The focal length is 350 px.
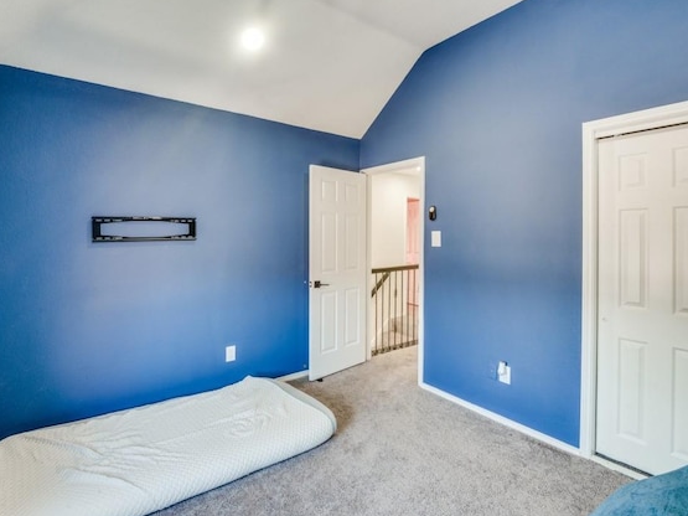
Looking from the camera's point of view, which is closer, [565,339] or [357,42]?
[565,339]

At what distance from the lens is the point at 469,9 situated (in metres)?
2.59

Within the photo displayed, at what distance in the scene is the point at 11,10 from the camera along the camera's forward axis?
177 centimetres

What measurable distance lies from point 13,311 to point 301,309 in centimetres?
217

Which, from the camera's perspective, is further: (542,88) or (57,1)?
(542,88)

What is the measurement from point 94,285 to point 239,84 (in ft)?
6.13

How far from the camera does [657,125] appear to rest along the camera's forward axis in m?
1.99

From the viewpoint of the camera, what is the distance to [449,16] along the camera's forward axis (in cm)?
267

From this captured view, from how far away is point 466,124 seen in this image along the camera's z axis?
2.88m

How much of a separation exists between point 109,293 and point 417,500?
7.82 ft

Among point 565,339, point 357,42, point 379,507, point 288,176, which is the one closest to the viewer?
point 379,507

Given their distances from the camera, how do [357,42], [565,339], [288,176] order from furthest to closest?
1. [288,176]
2. [357,42]
3. [565,339]

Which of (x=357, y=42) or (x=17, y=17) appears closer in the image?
(x=17, y=17)

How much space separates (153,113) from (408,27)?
6.90ft

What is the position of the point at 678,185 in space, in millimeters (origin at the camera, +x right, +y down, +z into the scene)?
(1797, -390, 1946)

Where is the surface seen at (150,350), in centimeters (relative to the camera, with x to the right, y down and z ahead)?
(-149, 71, 263)

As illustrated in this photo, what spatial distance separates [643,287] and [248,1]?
9.74ft

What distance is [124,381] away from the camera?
2.52 metres

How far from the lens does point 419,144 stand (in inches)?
128

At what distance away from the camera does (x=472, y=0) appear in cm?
249

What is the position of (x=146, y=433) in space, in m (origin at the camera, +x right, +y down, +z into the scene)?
(-1.26, 1.12, 2.19)

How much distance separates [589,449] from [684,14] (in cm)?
250

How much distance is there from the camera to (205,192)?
2.87m
